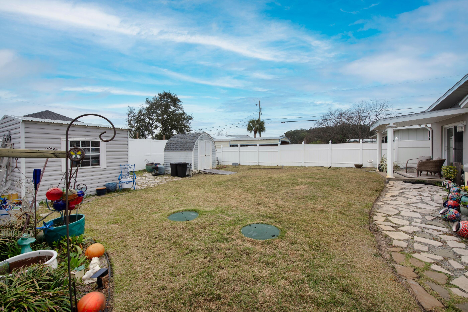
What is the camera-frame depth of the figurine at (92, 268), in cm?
193.0
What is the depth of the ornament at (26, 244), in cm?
221.2
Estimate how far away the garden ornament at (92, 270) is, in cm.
193.0
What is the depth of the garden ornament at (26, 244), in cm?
221.2
